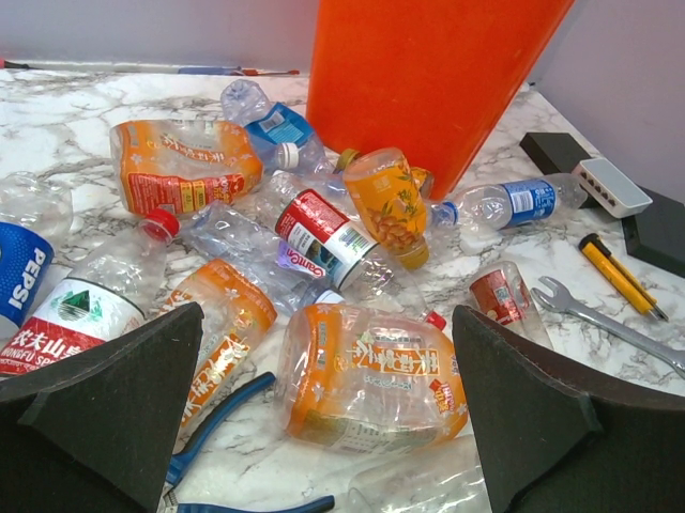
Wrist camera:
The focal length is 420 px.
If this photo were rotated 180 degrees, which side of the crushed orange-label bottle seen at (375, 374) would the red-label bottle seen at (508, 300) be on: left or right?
Left

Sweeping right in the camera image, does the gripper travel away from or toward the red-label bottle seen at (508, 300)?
Toward

